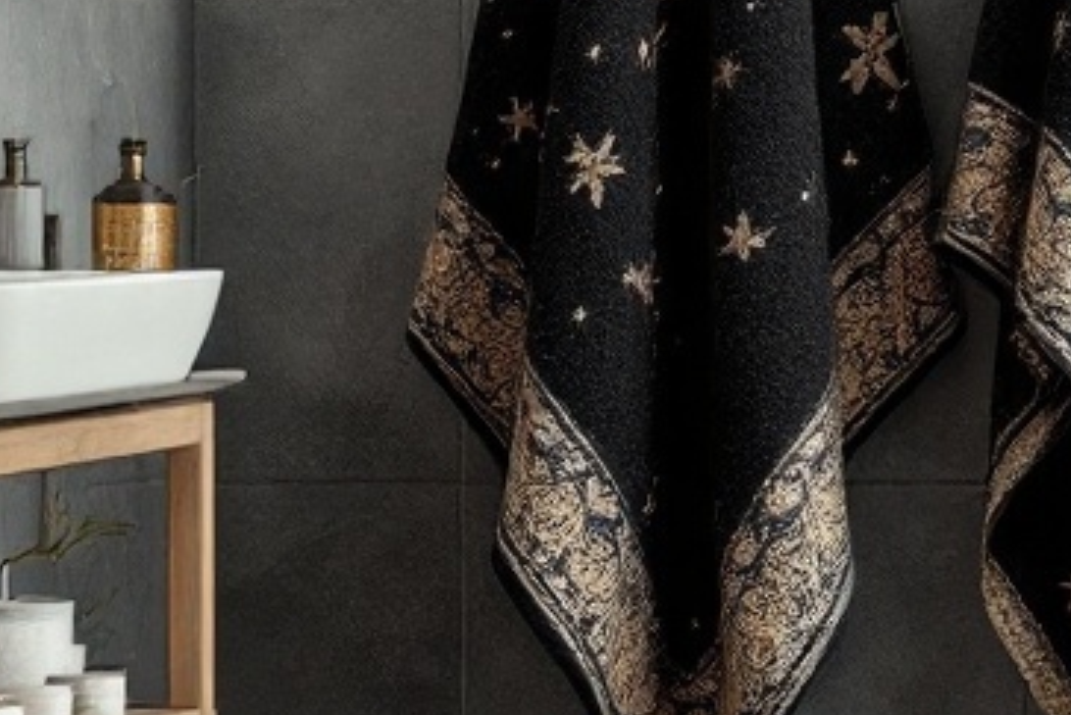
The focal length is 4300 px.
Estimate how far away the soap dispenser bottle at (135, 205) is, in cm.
413.3
